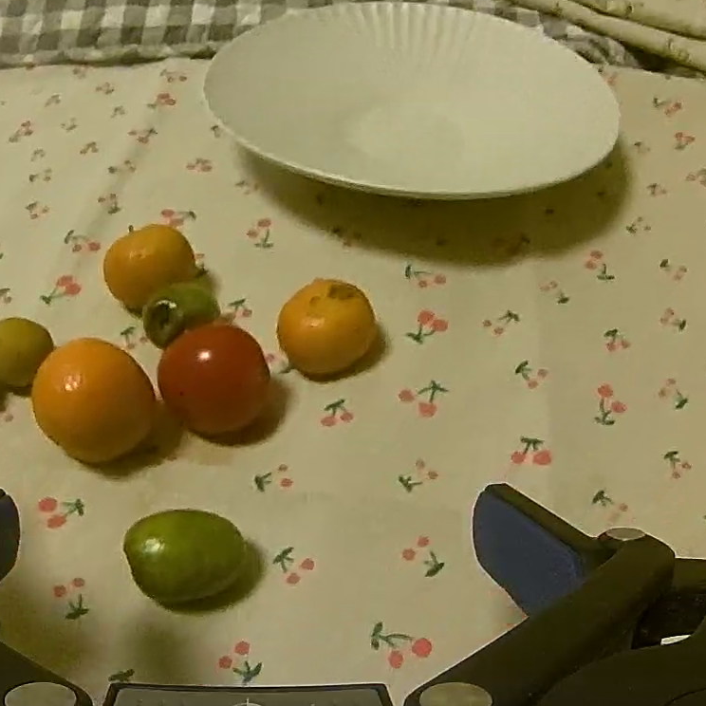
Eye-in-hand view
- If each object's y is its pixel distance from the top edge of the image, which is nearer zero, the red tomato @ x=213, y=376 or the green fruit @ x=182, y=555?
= the red tomato
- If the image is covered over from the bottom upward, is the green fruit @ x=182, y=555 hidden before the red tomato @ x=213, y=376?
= yes
